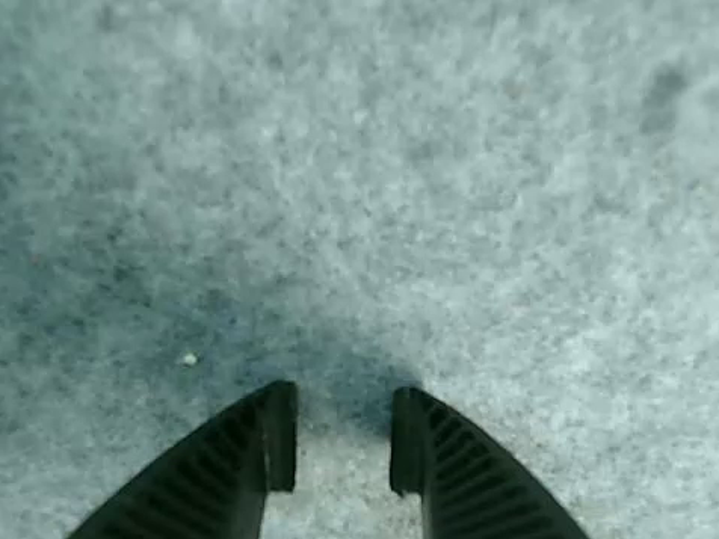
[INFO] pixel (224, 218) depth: 4.1in.
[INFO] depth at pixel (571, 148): 4.1in.
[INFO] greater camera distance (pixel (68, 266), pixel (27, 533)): Pixel (27, 533).
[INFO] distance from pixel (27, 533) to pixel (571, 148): 4.7in.
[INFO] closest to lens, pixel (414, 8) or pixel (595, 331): Pixel (414, 8).
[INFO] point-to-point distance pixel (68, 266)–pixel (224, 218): 1.0in.
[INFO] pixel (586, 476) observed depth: 5.0in.
